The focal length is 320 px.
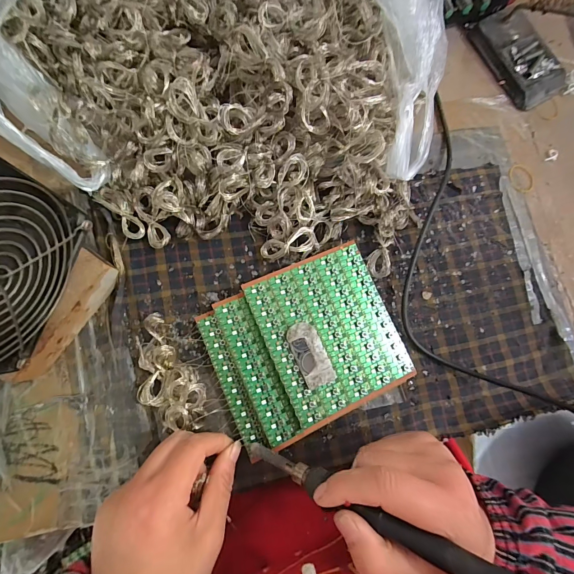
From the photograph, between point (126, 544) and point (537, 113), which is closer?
point (126, 544)

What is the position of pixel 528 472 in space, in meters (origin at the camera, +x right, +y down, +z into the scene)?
(0.427, 0.329, 0.565)

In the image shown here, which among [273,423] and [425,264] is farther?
[425,264]

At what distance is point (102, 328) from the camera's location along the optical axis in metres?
0.272

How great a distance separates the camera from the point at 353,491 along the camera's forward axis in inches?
7.10

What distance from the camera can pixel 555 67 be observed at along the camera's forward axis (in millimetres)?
342

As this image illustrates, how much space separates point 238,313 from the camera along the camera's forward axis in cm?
26.4

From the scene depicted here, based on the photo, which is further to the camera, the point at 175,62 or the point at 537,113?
the point at 537,113

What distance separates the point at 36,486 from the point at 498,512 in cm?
34.7

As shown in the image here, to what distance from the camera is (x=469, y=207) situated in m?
0.323

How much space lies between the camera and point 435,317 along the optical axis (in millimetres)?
303

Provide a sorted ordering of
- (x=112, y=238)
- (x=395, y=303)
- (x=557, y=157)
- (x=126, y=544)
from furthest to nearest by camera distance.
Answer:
(x=557, y=157), (x=395, y=303), (x=112, y=238), (x=126, y=544)

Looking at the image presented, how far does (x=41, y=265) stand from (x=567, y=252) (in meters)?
0.465

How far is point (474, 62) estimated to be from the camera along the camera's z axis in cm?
35.1

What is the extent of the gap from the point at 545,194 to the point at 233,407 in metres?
0.381

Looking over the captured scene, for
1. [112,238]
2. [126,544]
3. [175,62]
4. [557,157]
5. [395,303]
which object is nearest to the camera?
[126,544]

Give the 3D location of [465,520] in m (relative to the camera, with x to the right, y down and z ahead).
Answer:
(0.096, 0.126, 0.171)

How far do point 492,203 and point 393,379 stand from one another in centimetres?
21.2

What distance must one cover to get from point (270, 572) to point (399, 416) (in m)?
0.152

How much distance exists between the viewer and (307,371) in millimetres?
250

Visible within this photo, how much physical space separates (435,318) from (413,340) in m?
0.034

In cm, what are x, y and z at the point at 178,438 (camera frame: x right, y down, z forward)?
(-7.7, 10.7, 22.6)

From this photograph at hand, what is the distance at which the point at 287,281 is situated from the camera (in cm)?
26.6
